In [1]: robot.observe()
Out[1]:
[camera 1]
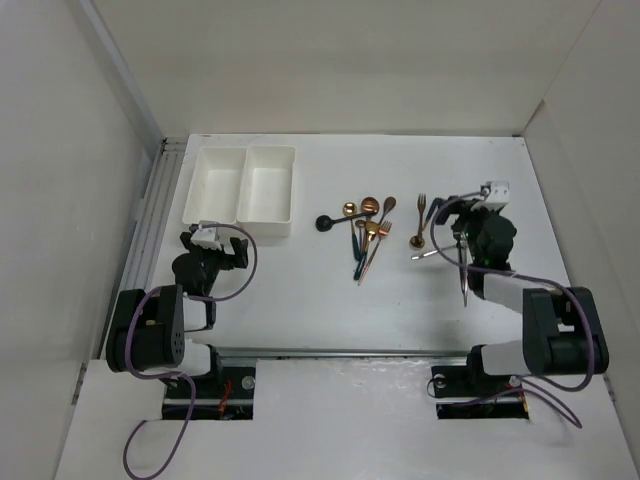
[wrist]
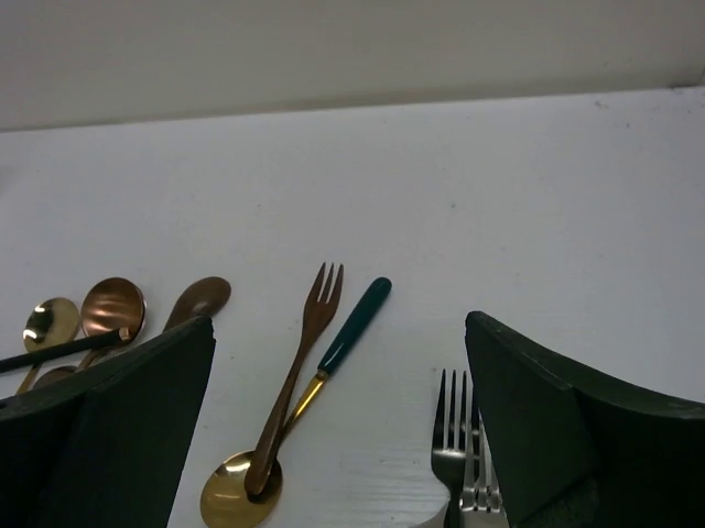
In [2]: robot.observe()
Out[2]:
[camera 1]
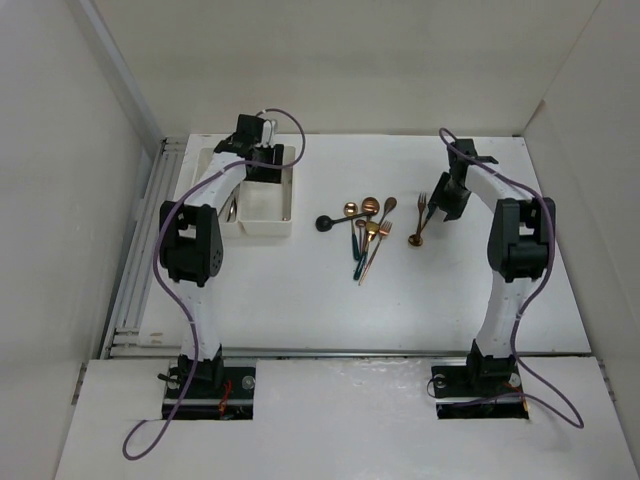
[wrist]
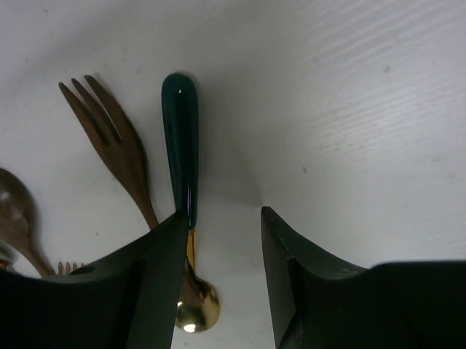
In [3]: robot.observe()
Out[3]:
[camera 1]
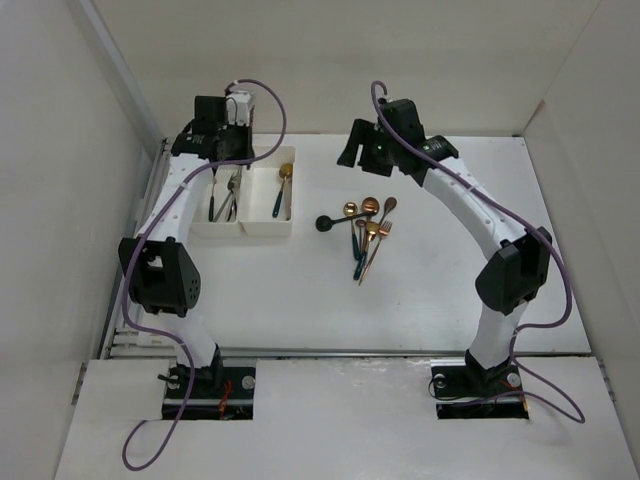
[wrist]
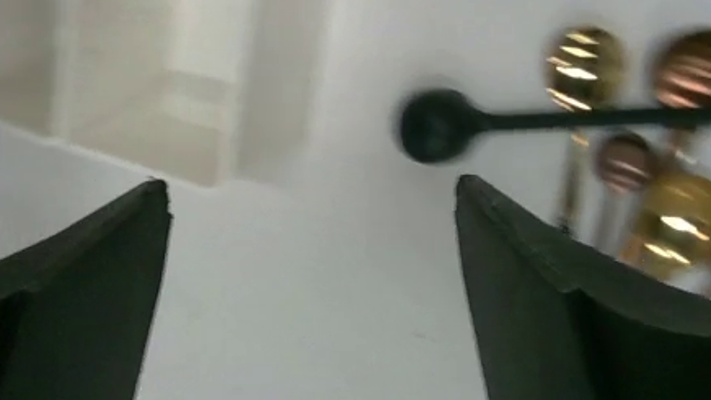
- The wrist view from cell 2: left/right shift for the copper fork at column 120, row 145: left 5.3 cm
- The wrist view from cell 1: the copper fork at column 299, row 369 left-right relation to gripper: left
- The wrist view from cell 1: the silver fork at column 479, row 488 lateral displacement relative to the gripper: right 6.9 cm
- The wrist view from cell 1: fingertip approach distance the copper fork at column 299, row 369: 4.9 cm
